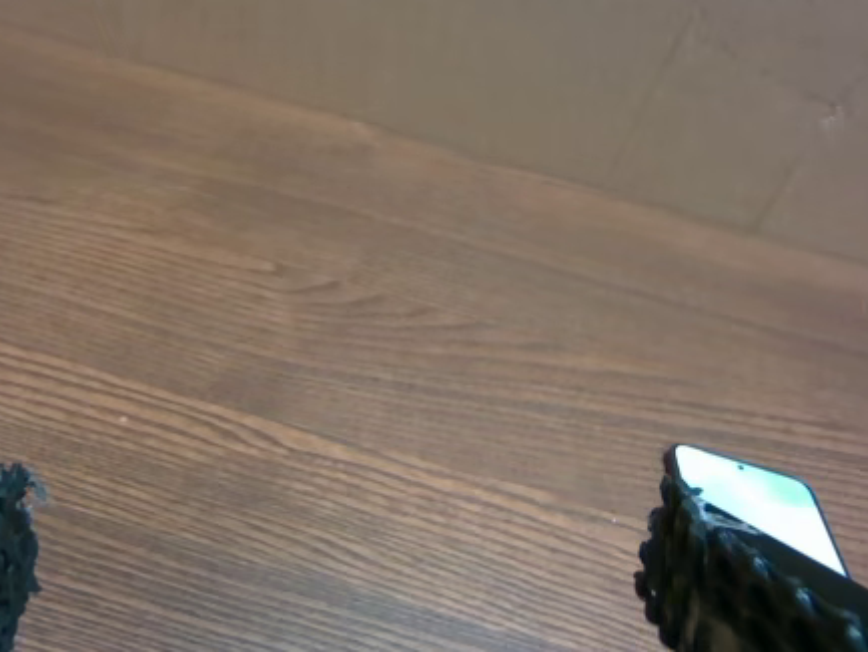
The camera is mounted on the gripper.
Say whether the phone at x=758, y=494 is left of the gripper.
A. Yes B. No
B
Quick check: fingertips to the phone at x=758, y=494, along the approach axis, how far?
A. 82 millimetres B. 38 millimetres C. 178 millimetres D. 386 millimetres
C
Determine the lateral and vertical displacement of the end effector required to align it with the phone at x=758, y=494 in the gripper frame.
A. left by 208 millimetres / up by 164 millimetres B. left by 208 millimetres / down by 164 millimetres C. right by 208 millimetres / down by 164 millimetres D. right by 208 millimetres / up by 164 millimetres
C
